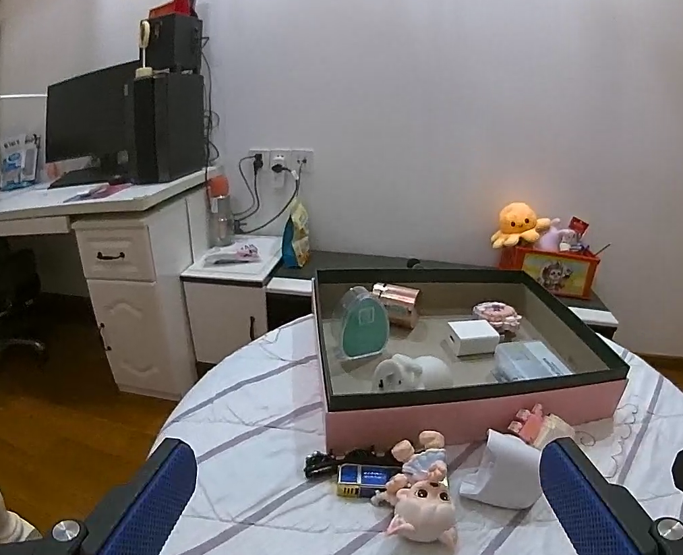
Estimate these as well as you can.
**Question:** So how far away from us is the surface at (553,197) in this picture? Tell me briefly.
**Answer:** Its depth is about 1.40 m.

**Question:** Find the distance between the pink-headed doll at pixel (422,502) and the camera. Tell me briefly.
**Answer:** 0.22 m.

**Question:** Please determine whether the surface at (633,535) is closer to the camera than the surface at (463,229). Yes or no?
**Answer:** Yes

**Question:** What is the direct line distance between the pink-headed doll at pixel (422,502) and the surface at (594,266)? Tell me briefly.
**Answer:** I'd say 1.33 m.

**Question:** From the viewpoint of this shot, is the surface at (38,143) under 3 m away? Yes or no?
**Answer:** Yes

